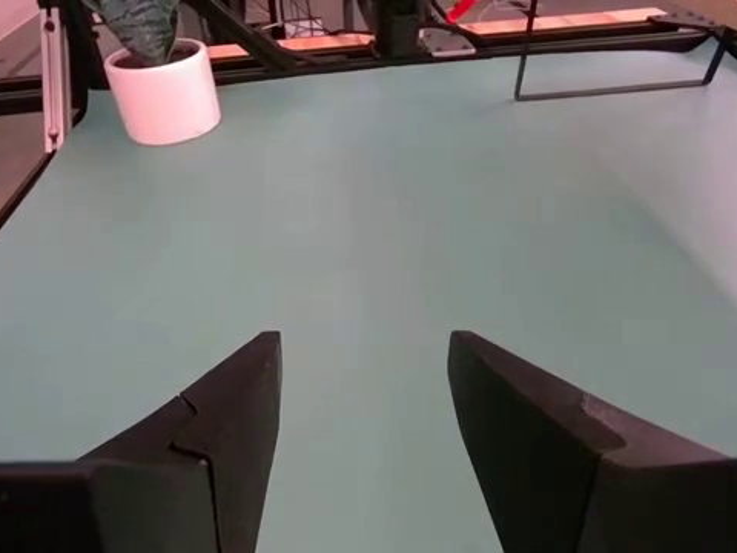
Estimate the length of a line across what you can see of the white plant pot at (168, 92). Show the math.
Real size ≈ 9.4 cm
Edges: (117, 103), (214, 81)
Size in pixels = √((214 - 117)² + (103 - 81)²) = 99 px
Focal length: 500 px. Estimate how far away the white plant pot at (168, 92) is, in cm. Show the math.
Distance from the camera = focal length · real size / size in pixels = 500 · 9.4 / 99 = 47.5 cm
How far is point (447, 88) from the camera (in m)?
0.54
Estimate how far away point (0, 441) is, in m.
0.25
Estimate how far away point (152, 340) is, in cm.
29.8
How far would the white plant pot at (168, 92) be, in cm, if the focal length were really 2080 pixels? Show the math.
Distance from the camera = focal length · real size / size in pixels = 2080 · 9.4 / 99 = 197.5 cm
